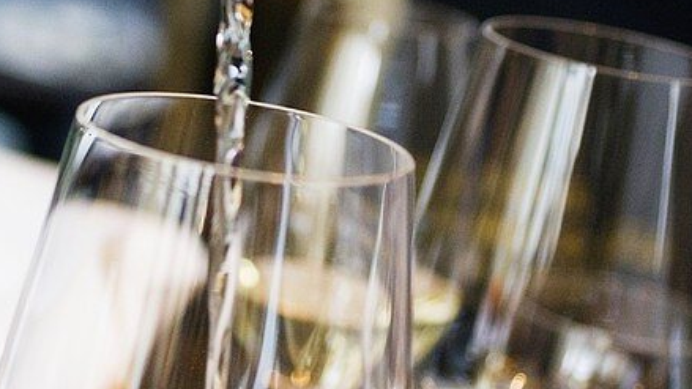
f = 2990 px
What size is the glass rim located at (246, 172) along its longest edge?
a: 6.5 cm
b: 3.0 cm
a
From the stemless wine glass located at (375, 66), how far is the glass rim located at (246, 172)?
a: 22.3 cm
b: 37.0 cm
a
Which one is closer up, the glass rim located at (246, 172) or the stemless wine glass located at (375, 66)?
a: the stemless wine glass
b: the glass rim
b
